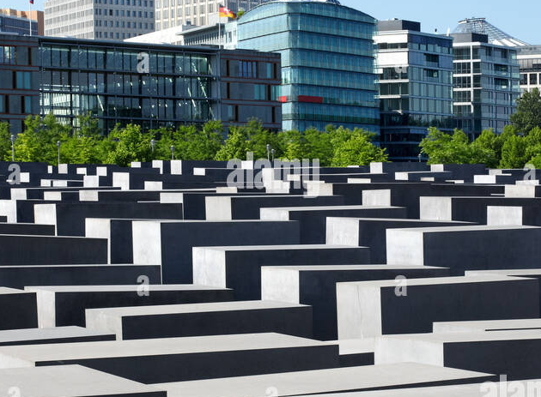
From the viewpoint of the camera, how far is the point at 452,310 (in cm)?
1261

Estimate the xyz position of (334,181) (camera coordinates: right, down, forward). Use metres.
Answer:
(1.97, -0.53, 37.54)

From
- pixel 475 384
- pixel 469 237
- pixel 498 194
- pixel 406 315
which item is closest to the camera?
pixel 475 384

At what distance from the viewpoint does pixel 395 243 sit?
17.0 m

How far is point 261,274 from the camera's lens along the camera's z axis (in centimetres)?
1469

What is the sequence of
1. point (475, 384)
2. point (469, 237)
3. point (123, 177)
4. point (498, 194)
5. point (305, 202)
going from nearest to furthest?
point (475, 384), point (469, 237), point (305, 202), point (498, 194), point (123, 177)

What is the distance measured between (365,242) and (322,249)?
234 centimetres

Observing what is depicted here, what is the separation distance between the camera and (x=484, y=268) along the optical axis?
16.8 metres

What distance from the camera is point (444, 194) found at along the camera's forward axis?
2773cm

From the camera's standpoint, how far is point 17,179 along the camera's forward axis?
143 ft

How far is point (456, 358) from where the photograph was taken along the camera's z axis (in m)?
9.47

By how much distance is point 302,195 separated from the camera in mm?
28768

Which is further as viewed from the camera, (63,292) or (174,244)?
(174,244)

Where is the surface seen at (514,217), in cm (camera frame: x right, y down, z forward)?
(425, 33, 2116)

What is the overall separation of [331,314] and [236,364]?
4653 millimetres

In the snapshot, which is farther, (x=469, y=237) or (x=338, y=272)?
(x=469, y=237)

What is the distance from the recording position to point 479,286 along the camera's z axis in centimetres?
1284

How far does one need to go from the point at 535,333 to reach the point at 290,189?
23584mm

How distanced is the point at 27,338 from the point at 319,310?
14.9ft

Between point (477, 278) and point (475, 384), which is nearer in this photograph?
point (475, 384)

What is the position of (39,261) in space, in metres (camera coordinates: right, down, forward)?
(-3.13, 0.86, 16.50)

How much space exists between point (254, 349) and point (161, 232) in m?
7.61

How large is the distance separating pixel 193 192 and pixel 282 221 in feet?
26.9
